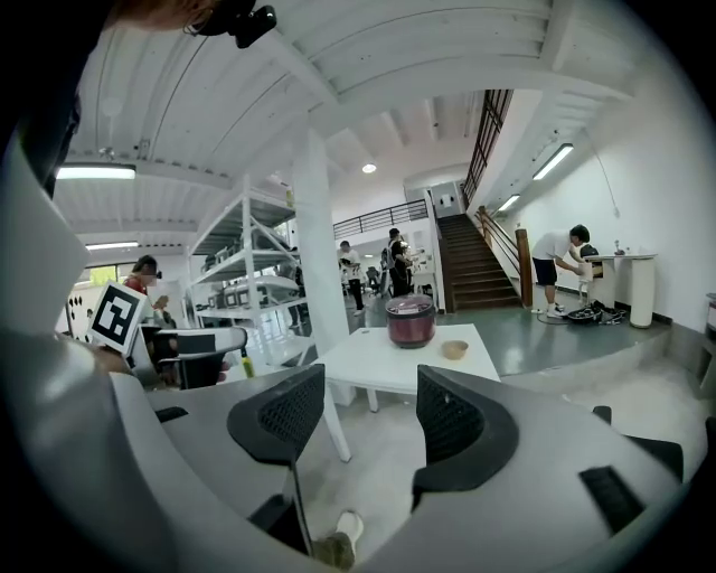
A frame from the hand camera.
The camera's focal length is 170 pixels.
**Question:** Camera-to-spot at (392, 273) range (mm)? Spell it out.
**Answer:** three thousand thirteen millimetres

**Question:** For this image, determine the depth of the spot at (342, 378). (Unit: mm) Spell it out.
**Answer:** six hundred forty-five millimetres

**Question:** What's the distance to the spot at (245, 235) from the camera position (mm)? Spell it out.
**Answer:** nine hundred fifty-four millimetres

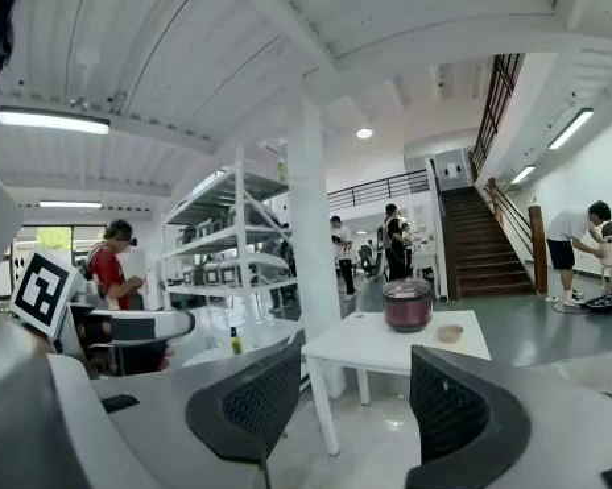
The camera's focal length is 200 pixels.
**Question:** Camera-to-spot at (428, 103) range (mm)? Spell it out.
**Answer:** five thousand five hundred seventy-six millimetres

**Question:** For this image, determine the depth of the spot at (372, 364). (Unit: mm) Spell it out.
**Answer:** six hundred sixty millimetres

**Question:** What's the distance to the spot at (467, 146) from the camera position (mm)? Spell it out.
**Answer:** five thousand one hundred eighty-nine millimetres

